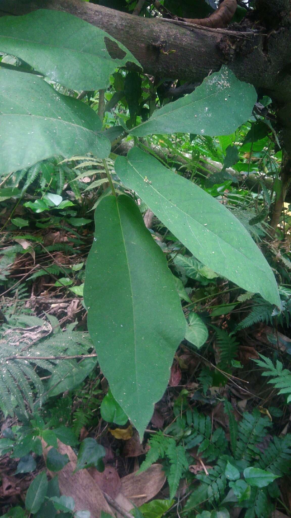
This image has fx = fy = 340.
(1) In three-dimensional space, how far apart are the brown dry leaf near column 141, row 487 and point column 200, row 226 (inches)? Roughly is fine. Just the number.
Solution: 24
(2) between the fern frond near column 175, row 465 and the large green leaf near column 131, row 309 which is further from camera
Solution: fern frond
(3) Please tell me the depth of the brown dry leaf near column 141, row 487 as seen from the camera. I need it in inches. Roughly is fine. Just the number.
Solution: 29
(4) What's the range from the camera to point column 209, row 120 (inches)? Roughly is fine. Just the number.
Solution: 18
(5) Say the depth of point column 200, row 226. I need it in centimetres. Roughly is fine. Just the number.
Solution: 41
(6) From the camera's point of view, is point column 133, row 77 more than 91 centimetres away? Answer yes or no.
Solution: no
